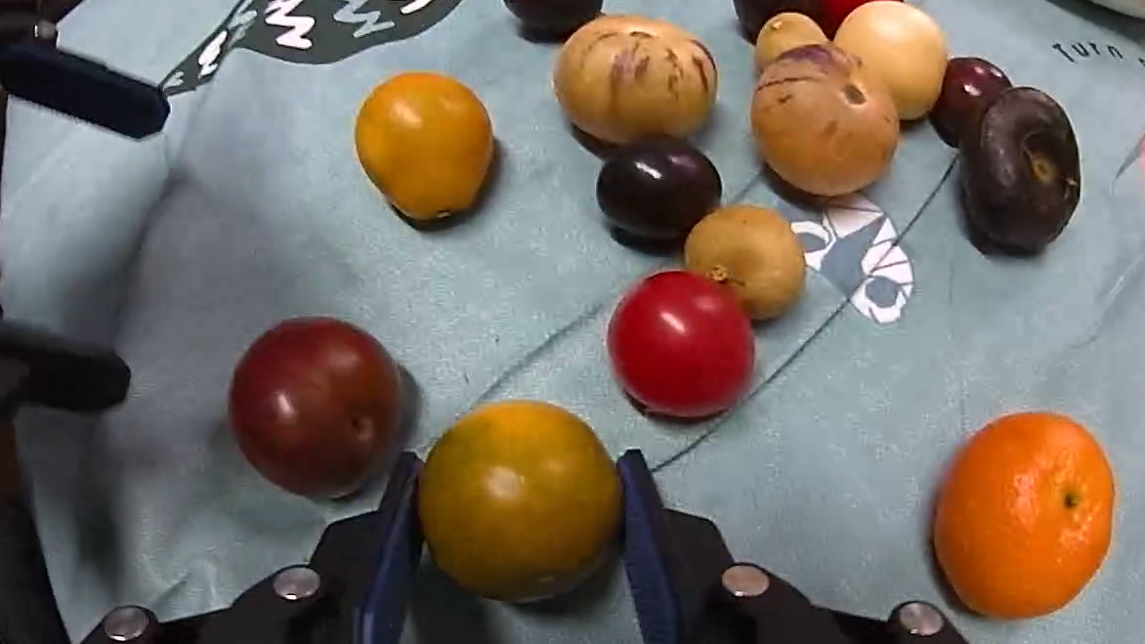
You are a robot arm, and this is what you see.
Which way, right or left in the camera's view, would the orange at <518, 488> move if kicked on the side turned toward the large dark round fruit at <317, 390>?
Right.
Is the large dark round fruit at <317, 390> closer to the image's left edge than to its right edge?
Yes.
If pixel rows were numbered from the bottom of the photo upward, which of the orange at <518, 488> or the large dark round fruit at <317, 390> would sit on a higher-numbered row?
The large dark round fruit.
